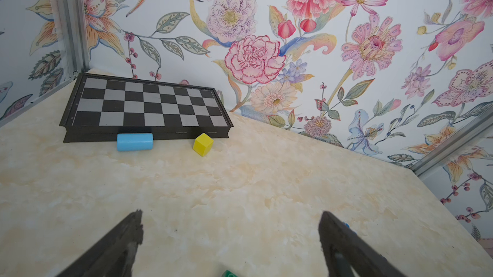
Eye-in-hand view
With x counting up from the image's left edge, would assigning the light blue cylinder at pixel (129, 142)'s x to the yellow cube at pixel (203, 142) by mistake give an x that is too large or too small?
too small
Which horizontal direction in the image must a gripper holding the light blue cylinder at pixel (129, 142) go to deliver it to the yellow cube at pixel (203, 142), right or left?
right
